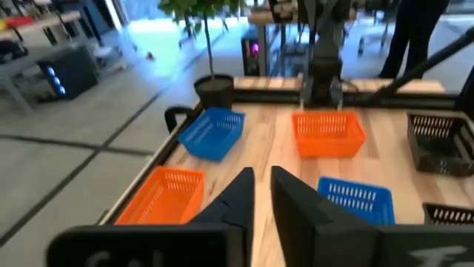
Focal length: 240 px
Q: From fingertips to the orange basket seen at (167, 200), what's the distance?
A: around 418 millimetres
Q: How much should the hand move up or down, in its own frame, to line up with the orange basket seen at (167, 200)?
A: down 231 millimetres
